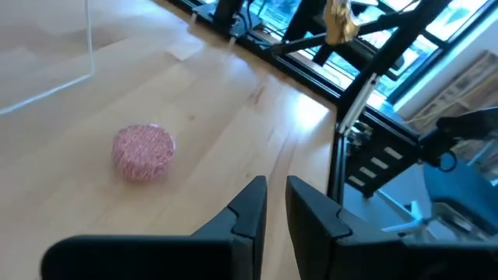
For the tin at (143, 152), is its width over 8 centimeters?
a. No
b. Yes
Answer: a
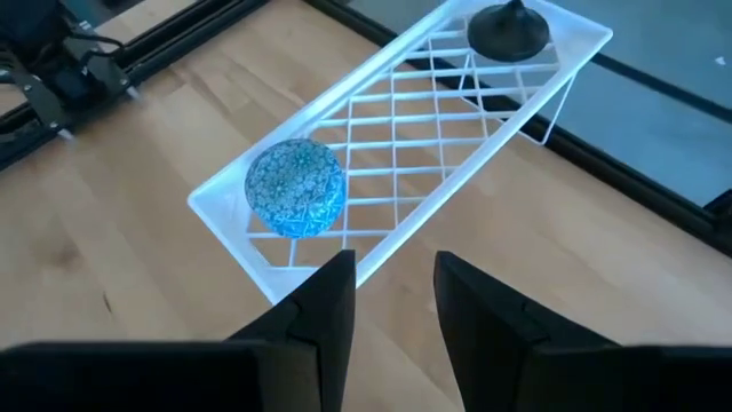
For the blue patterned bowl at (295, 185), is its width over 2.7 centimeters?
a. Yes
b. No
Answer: a
